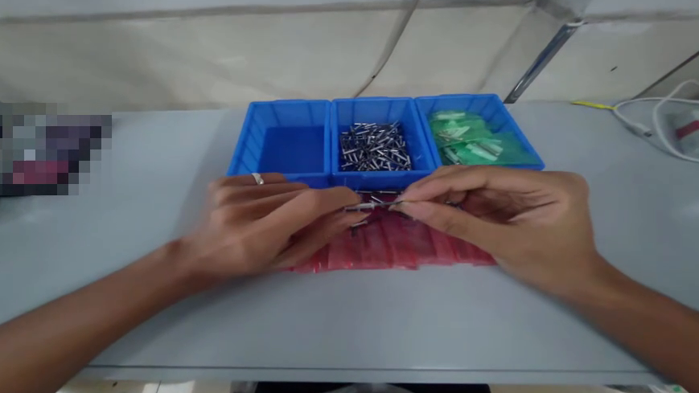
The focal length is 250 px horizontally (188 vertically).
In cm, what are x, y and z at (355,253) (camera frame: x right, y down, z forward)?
(0.5, 6.5, 22.3)

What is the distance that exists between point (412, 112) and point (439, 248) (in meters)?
0.199

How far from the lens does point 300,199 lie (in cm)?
12.7

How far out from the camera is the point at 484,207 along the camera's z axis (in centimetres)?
18.6

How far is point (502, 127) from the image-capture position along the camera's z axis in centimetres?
28.5

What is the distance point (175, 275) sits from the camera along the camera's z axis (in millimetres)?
172

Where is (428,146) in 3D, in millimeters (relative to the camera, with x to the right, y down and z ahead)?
(79, -67, 256)

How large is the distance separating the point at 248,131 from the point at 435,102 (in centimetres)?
22.4

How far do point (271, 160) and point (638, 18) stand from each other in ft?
1.506

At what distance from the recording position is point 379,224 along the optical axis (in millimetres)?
245

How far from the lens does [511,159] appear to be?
0.252 meters

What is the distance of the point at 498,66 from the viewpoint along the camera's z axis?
39.1 centimetres

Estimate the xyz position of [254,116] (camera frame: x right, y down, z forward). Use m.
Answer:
(-0.112, -0.126, 0.290)

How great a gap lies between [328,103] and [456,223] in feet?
0.779

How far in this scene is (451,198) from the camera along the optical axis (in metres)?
0.195

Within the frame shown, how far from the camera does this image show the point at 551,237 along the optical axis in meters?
0.136
